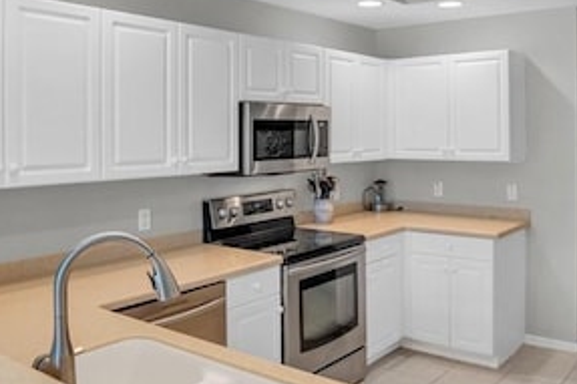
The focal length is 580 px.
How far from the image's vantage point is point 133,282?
2.72m

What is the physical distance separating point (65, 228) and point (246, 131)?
104 centimetres

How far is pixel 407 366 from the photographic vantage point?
4010 mm

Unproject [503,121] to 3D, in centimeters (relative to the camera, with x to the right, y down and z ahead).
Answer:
(151, -50, 391)

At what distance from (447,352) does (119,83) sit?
2821 mm

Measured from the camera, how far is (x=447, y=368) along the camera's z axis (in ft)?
12.9

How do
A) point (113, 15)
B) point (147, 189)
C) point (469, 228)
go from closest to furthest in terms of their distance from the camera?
point (113, 15), point (147, 189), point (469, 228)

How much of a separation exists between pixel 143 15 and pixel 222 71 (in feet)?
1.68

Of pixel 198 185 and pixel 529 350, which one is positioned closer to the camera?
pixel 198 185

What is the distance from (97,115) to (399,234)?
88.0 inches

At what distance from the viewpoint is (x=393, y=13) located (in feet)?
13.7

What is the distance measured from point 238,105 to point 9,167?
50.4 inches

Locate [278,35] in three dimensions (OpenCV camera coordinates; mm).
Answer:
(-60, -1095, 3985)

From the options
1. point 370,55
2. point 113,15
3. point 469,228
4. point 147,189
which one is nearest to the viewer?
point 113,15

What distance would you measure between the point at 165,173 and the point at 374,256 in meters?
1.55

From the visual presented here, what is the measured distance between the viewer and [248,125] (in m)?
3.33

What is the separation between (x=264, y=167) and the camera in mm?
3455

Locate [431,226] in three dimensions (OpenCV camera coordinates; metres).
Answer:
(1.02, 0.23, 4.08)

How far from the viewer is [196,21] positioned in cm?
347

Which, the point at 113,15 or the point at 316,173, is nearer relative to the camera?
the point at 113,15

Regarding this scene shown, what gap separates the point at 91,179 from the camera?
8.86 feet

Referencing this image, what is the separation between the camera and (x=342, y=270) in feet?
11.7

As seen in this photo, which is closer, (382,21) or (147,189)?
(147,189)
